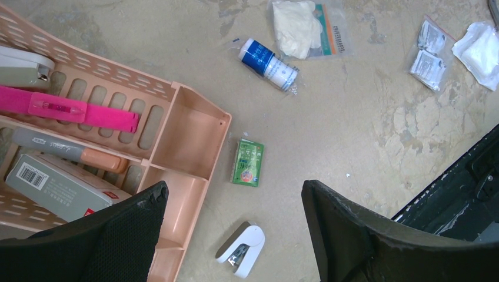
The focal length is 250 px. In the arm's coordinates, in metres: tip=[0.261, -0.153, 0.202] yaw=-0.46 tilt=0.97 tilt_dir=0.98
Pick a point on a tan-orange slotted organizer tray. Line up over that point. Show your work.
Tan-orange slotted organizer tray: pixel (163, 144)
Spot straight below the gripper: (218, 180)
Error right in the image ≈ -0.062 m
Error up in the image ≈ 0.039 m
Image right, in the arm's axes = (cos(yaw), sin(yaw)) = (cos(-0.46), sin(-0.46)) = (0.896, -0.444)
Image up, in the arm's axes = (-sin(yaw), cos(yaw)) = (0.444, 0.896)
Move = error right × image right + error up × image up = -0.062 × (0.896, -0.444) + 0.039 × (0.444, 0.896) = (-0.038, 0.062) m
Target = tip + move = (0.261, -0.153) + (-0.038, 0.062) = (0.223, -0.091) m
Distance to move = √((-0.038)² + 0.062²) = 0.073 m
Already lined up (within 0.02 m)? 0.073 ≥ 0.02, so no
